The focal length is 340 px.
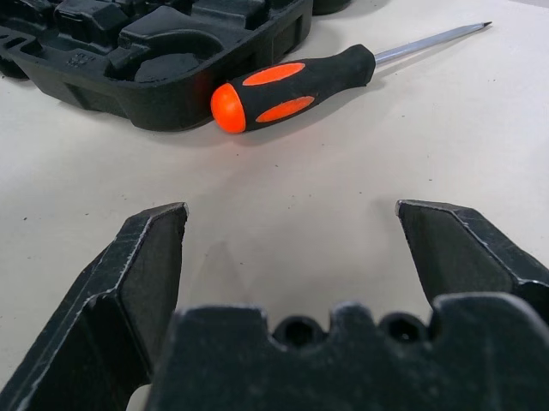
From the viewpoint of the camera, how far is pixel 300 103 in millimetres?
152

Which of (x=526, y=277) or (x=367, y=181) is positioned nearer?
(x=526, y=277)

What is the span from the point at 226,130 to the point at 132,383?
10.7cm

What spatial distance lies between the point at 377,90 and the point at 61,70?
0.15m

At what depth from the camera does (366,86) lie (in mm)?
172

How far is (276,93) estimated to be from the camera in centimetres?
14.4

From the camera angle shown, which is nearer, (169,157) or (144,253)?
(144,253)

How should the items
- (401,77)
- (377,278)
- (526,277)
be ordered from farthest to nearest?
1. (401,77)
2. (377,278)
3. (526,277)

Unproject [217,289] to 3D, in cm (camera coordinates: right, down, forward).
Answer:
(-1.7, 2.7, 10.7)

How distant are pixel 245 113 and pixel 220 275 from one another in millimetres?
68

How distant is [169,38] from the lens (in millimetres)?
175

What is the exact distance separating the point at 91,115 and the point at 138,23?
0.06 metres

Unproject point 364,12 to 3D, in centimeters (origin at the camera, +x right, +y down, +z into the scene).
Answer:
(6.1, -12.5, 22.1)

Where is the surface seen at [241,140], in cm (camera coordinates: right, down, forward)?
(-1.3, -2.8, 15.1)

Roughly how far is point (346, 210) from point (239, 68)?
8.2 centimetres

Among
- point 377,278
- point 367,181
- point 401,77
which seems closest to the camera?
point 377,278

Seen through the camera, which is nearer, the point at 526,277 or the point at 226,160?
the point at 526,277

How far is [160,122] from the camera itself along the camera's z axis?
0.15m

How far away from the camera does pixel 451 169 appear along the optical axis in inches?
5.28

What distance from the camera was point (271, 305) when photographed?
10.3 centimetres

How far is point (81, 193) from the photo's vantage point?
0.442 ft

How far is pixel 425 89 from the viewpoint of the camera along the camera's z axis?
0.17 metres

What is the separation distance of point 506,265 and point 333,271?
0.175ft
